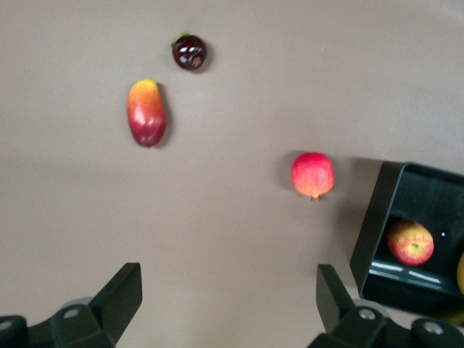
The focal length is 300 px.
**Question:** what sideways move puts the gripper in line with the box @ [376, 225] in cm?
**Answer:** right by 22.8

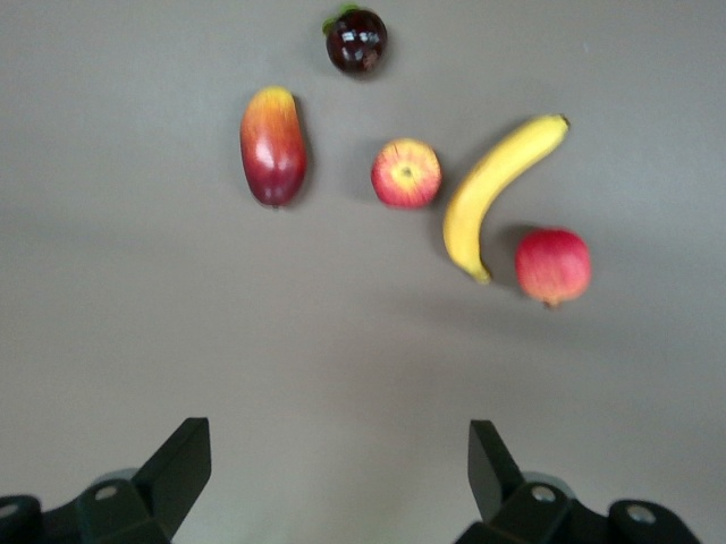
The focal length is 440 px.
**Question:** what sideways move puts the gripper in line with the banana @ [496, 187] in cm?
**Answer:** right by 14.4

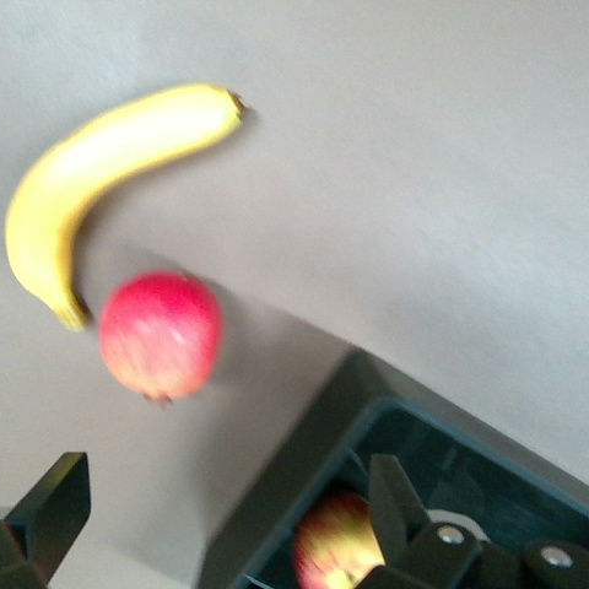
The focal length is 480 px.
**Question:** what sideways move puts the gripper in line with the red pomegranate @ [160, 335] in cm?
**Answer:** left by 4.6

